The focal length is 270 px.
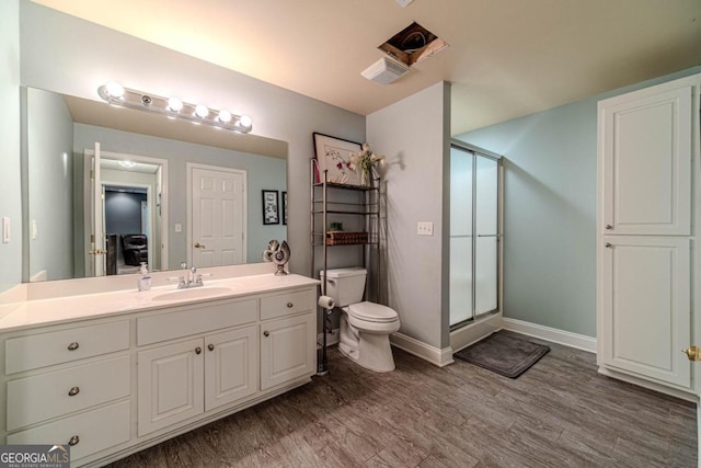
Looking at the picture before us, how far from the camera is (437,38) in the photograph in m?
1.86

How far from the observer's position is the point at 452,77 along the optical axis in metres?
2.27

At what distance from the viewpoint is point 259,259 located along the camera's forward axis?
7.52ft

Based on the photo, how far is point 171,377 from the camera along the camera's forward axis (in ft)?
4.82

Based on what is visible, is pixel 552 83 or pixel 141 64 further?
pixel 552 83

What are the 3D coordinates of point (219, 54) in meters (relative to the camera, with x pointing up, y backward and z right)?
(1.28, -1.96, -0.93)

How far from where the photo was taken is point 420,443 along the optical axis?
1505 millimetres

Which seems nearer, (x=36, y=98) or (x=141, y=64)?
(x=36, y=98)

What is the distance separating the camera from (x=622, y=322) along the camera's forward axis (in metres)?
2.05

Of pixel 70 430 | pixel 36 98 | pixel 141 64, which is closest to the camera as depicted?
pixel 70 430

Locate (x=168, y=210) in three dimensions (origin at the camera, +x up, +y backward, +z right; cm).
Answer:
(16, -189, -125)

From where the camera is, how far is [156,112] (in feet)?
6.03

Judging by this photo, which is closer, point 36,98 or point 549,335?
point 36,98

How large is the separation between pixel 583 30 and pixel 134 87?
2.89m

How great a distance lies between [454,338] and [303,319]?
1474mm

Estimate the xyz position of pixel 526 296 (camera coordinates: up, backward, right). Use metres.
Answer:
(-0.70, -3.08, 1.97)

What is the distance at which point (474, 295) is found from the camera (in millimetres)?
2932

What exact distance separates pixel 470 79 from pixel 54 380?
126 inches

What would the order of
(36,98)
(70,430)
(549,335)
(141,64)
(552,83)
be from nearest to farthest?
(70,430) → (36,98) → (141,64) → (552,83) → (549,335)

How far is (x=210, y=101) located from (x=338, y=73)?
1.02m

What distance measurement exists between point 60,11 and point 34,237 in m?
1.29

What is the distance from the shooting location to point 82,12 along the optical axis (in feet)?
5.17

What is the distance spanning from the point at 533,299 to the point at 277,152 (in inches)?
121
